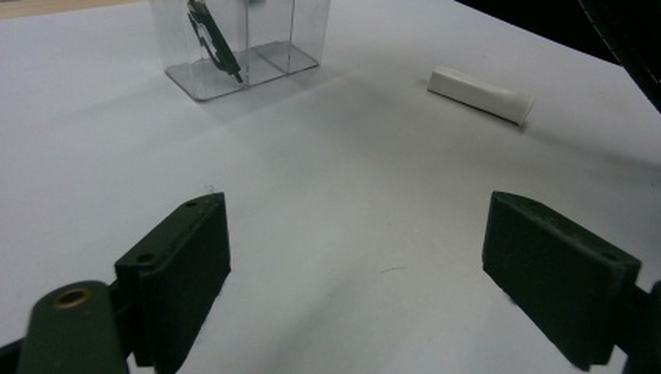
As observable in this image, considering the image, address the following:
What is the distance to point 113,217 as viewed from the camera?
17.4cm

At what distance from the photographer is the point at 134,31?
31.3 centimetres

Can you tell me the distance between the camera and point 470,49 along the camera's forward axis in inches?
16.15

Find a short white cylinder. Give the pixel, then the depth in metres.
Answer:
(479, 92), 0.296 metres

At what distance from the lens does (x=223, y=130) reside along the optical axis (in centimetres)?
23.5

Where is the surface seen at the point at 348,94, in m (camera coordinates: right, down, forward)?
(0.016, -0.081, 0.294)

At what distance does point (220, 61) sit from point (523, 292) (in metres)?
0.231

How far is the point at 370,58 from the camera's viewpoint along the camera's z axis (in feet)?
1.150

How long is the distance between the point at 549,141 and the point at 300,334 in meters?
0.271

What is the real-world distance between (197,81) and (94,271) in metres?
0.144

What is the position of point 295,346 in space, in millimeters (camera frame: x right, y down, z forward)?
(-15, 68, 144)

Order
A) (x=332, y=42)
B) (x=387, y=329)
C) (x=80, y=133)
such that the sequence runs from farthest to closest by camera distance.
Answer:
(x=332, y=42) → (x=80, y=133) → (x=387, y=329)

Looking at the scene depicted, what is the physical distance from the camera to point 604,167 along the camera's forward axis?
0.907 ft

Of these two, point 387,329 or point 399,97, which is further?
point 399,97

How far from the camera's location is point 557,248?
74 millimetres

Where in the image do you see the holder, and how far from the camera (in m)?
(234, 55), 0.245 m

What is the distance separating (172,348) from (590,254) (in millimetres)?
85

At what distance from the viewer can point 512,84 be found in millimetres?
359

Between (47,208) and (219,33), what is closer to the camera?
(47,208)
